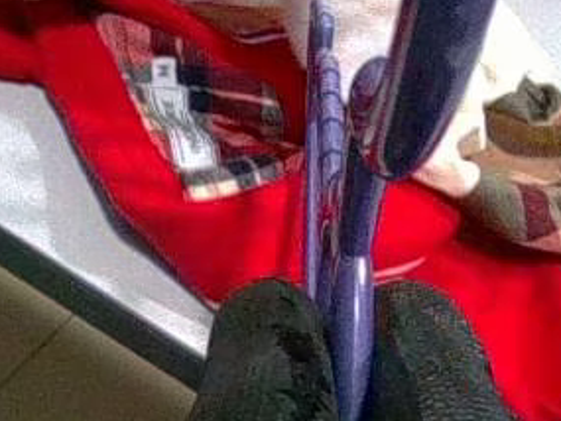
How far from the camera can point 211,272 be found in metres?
0.26

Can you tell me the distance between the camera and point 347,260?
79mm

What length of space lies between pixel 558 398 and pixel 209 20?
0.657 feet

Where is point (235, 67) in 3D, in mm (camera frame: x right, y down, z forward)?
(-19, -59, 336)

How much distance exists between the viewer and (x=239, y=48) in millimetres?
338

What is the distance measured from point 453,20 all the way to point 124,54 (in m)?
0.28

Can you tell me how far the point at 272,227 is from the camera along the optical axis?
0.27m

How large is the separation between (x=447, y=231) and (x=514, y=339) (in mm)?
49

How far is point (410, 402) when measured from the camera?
68 mm

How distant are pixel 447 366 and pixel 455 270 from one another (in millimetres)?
257

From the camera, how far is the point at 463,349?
2.97 inches

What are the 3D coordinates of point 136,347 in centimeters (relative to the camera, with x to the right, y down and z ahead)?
(-4.6, 4.4, 25.6)

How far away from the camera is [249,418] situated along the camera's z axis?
2.53 inches

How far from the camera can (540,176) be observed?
37.9cm

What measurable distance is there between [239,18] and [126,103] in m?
0.06

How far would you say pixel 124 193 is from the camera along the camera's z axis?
26.2cm

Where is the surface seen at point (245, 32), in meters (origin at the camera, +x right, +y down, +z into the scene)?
(-0.015, -0.073, 0.336)
